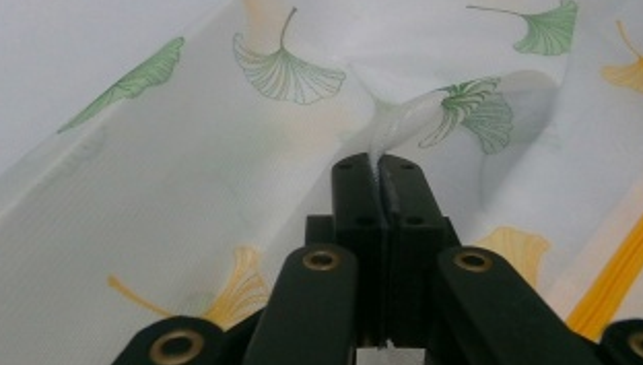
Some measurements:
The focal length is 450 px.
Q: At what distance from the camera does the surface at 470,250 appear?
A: 8.0 centimetres
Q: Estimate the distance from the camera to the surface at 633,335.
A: 6.0 centimetres
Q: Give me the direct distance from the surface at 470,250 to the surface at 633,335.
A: 2.8 centimetres
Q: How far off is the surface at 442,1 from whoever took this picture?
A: 25.1 centimetres
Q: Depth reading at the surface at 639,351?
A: 5.7 centimetres
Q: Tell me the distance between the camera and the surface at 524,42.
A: 22.6 centimetres
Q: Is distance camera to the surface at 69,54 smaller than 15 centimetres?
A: no
